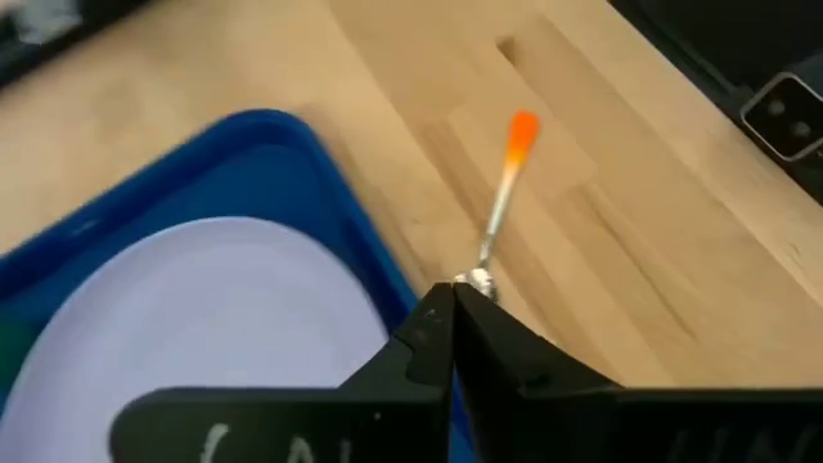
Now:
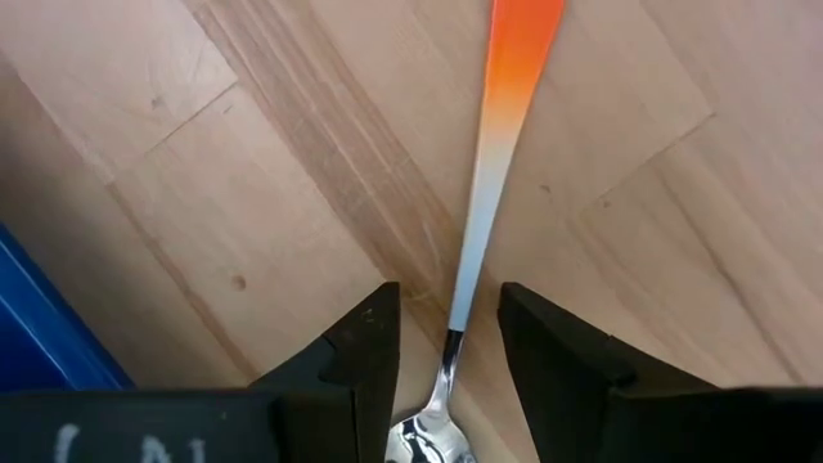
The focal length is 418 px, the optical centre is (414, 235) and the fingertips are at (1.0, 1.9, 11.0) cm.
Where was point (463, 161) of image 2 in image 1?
[499, 179]
